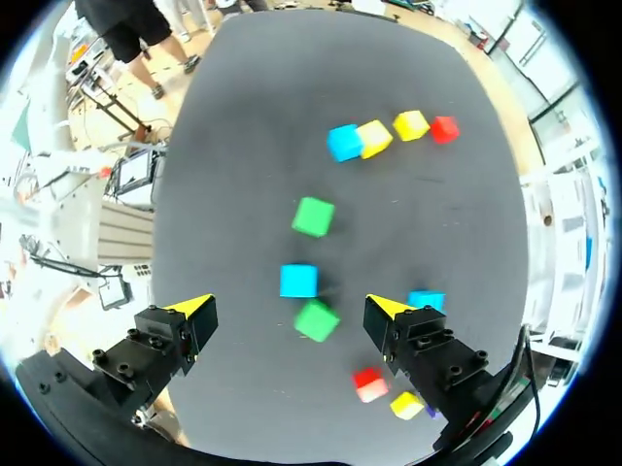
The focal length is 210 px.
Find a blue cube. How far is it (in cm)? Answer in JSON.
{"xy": [298, 280], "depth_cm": 18.2}
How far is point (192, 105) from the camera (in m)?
0.251
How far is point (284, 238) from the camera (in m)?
0.220
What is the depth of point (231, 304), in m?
0.211
